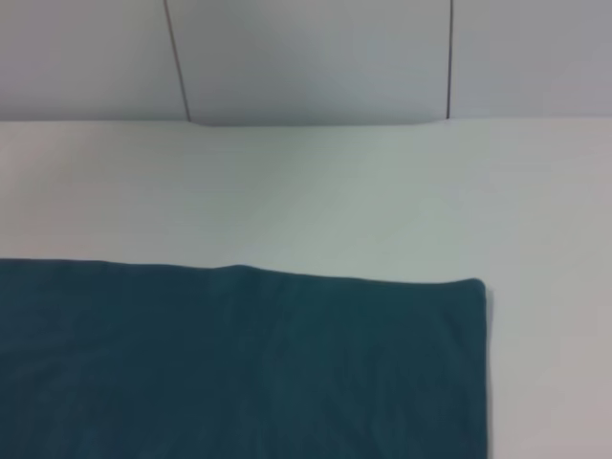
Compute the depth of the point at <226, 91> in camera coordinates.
Close to 858 mm.
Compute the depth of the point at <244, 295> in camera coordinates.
Close to 491 mm.
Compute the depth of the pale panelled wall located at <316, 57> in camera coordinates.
Close to 796 mm.
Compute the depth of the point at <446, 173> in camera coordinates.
Close to 664 mm.
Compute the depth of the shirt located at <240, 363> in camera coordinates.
Close to 418 mm.
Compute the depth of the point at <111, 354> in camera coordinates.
Close to 441 mm.
